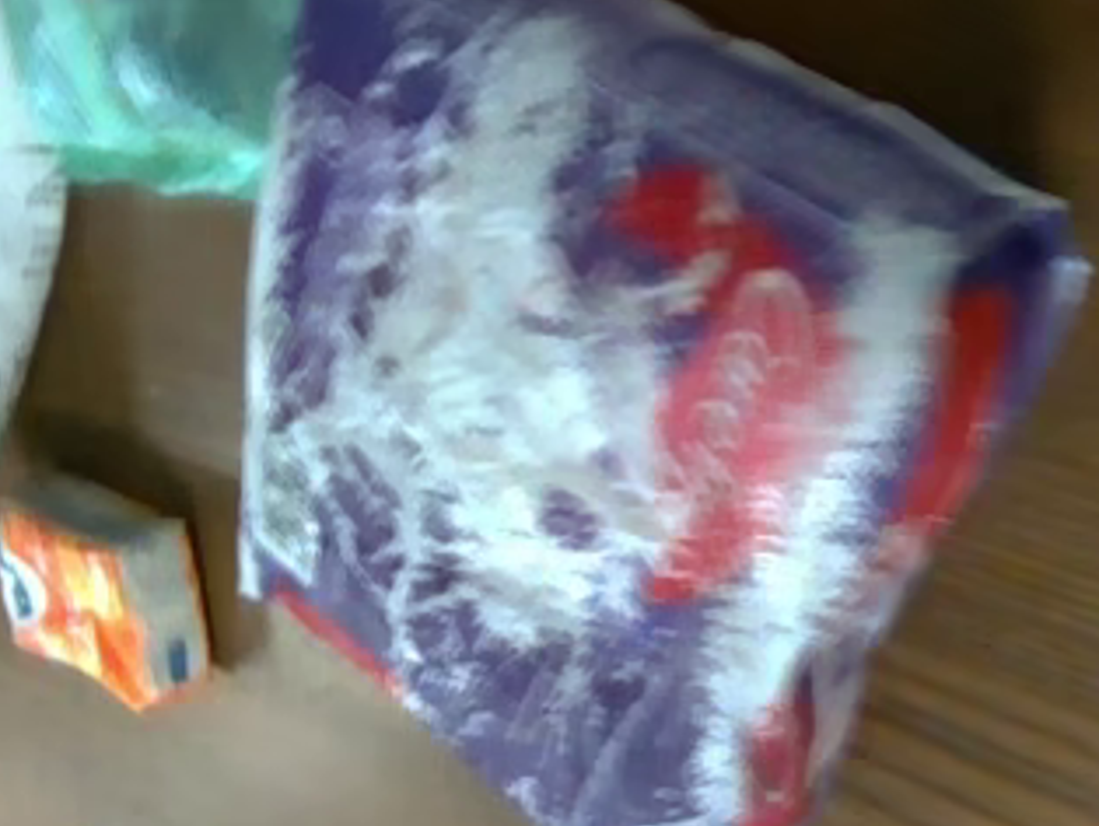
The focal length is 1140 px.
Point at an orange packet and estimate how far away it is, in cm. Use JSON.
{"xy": [89, 558], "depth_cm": 29.9}
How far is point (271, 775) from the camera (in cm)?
33.2
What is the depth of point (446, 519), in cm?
17.7
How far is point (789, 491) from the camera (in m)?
0.14
